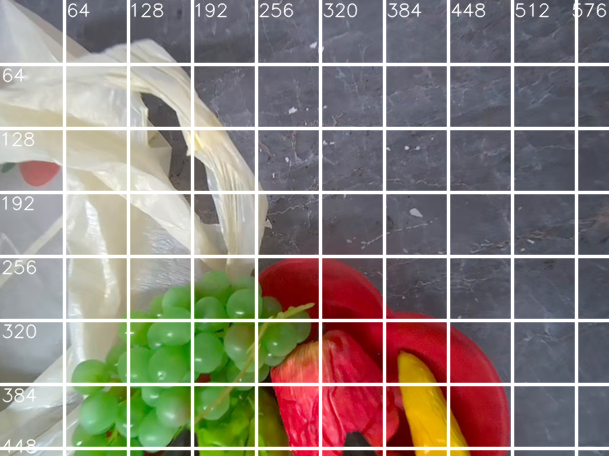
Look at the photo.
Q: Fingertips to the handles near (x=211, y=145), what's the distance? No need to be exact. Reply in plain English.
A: I'd put it at 0.13 m.
